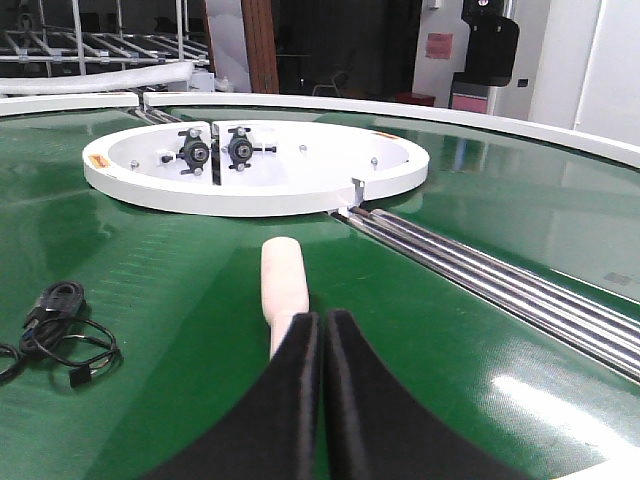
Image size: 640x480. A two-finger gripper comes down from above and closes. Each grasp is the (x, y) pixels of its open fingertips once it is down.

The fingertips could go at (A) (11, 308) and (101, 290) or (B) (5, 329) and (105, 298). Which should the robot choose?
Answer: B

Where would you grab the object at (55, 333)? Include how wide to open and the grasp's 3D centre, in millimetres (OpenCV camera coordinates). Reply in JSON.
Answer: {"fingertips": [[3, 350], [98, 321]], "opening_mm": 72, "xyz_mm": [-222, 92, 413]}

